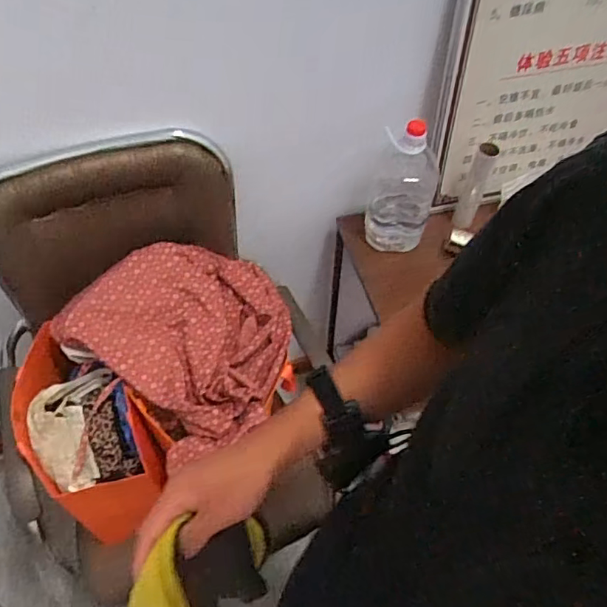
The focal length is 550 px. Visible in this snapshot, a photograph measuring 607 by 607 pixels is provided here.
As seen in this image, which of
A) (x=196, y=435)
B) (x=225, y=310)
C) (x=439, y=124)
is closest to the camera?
(x=196, y=435)

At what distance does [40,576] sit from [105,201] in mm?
960

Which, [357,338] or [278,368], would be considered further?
[357,338]

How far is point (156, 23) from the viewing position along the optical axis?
69.3cm

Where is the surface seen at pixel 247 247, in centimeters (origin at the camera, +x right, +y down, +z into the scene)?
(-11.8, -11.8, 114.1)

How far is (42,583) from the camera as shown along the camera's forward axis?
130.4cm

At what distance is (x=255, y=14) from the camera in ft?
2.435

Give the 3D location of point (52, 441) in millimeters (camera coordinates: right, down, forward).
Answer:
(-397, 219, 865)

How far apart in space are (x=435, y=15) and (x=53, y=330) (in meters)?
0.837

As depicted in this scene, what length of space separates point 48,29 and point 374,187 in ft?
2.169

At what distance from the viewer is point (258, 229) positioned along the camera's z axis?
113.6 centimetres

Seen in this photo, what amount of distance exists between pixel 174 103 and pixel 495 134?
2.078 ft

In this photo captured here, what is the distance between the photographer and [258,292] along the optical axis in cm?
95.4

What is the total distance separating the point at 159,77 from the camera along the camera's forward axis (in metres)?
0.804

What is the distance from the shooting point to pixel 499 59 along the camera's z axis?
978mm

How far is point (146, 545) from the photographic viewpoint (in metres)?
0.437

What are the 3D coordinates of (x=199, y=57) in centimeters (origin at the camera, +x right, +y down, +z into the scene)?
(-14.9, -35.4, 78.8)

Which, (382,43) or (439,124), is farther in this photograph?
(439,124)

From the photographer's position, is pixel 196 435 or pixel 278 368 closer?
pixel 196 435

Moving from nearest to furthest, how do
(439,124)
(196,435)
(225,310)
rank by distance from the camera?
(196,435), (225,310), (439,124)

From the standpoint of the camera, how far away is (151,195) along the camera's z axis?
954 mm

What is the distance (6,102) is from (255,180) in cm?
43.9

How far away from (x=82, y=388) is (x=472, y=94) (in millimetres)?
869
